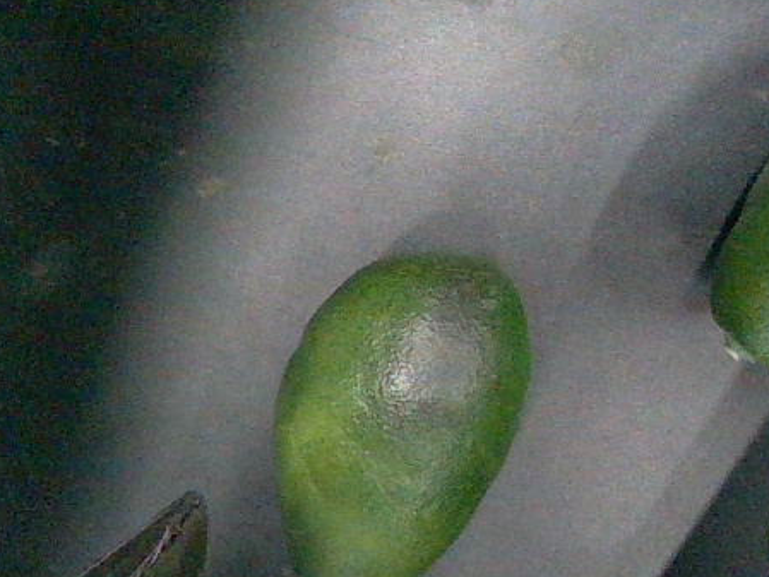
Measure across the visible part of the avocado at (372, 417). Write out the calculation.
Physical size ≈ 5.3 cm
Opposite edges: (284, 373), (494, 478)
Size in pixels = √((494 − 284)² + (478 − 373)²) = 235 px
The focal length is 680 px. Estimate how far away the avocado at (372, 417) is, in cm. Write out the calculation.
Depth = focal length × physical size ÷ size in pixels = 680 × 5.3 ÷ 235 = 15.3 cm
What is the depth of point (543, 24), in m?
0.167
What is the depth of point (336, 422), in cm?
14.3
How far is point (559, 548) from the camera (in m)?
0.207
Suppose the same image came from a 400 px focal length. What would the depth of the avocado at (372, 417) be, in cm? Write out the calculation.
Depth = focal length × physical size ÷ size in pixels = 400 × 5.3 ÷ 235 = 9.0 cm
